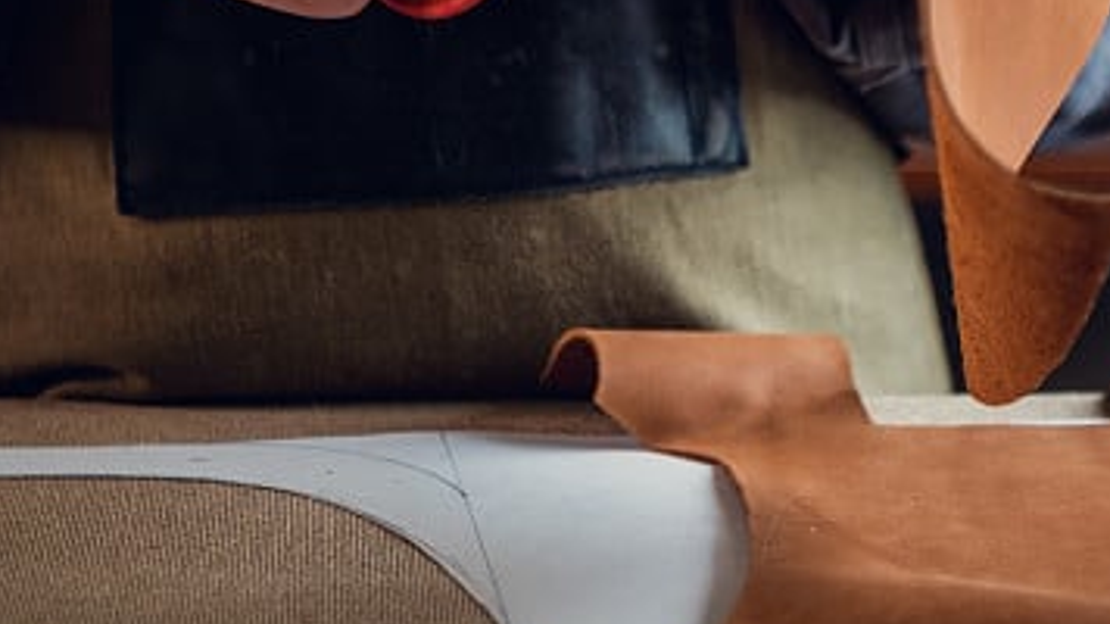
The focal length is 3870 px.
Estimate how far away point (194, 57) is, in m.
1.365
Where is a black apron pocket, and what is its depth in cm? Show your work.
Pixel: (456, 82)
Edges: (113, 132), (731, 14)
Apparent size = sqrt((731 - 113)^2 + (132 - 14)^2) = 629 px
Actual size ≈ 22.3 cm
Distance from the camera = focal length * actual size / apparent size = 3870 * 22.3 / 629 = 137.2 cm
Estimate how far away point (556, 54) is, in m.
1.384
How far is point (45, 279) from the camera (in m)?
1.377
